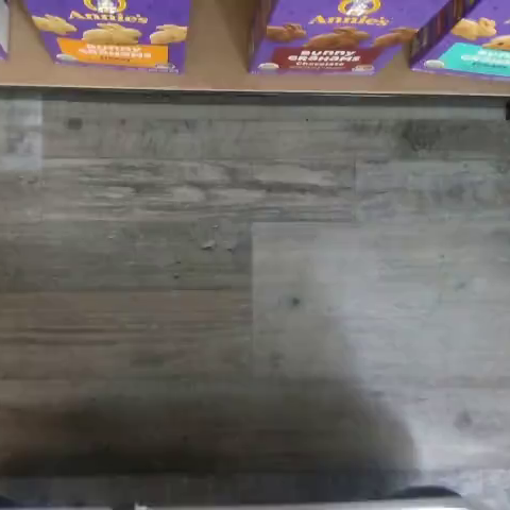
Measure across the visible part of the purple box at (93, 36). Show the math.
Physical size ≈ 13.7 cm
Edges: (41, 36), (186, 36)
Size in the image = 186 - 41 = 145 px
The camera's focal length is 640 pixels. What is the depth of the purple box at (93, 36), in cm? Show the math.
Depth = focal length × physical size / size in the image = 640 × 13.7 / 145 = 60.5 cm
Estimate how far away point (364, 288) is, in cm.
76.7
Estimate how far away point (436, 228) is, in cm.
77.3
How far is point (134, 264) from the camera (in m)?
0.75
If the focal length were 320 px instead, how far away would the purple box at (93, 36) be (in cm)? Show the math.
Depth = focal length × physical size / size in the image = 320 × 13.7 / 145 = 30.2 cm
